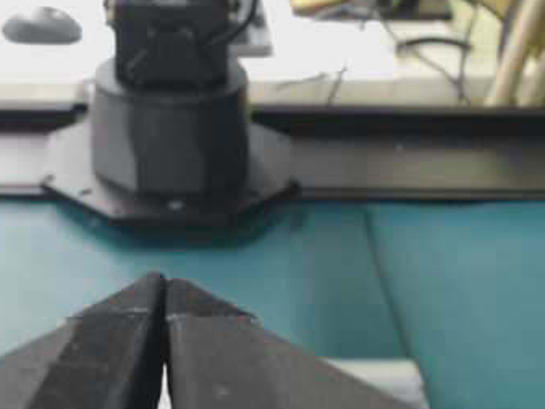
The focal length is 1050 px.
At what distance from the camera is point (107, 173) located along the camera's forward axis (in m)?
0.781

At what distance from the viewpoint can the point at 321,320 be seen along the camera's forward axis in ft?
2.265

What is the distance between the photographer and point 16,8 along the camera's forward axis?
1.252 metres

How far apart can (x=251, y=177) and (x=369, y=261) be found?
0.390 feet

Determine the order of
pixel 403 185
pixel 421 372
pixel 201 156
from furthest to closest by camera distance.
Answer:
pixel 403 185
pixel 201 156
pixel 421 372

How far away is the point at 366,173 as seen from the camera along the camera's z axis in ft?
2.938

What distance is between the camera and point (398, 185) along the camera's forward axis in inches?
34.60

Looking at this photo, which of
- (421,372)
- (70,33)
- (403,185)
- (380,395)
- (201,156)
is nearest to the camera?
(380,395)

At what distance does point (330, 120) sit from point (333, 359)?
36.3 centimetres

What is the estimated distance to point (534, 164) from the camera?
93.4cm

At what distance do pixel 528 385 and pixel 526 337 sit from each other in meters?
0.053

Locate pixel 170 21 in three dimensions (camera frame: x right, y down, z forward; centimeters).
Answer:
(-6.8, -12.2, 71.2)

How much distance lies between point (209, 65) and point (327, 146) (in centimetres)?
22.8

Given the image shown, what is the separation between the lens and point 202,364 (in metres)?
0.110

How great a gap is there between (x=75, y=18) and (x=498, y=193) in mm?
568

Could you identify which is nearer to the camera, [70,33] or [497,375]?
[497,375]

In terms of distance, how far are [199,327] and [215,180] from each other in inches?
25.68

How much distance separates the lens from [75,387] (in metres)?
0.101

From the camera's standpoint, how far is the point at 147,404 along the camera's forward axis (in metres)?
0.128

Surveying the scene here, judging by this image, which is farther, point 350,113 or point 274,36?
point 274,36

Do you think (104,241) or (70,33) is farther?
(70,33)

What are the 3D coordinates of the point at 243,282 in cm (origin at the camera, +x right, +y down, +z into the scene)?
(-2.0, 5.4, 72.7)

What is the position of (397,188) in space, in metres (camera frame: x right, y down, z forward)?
(0.099, -0.013, 0.858)
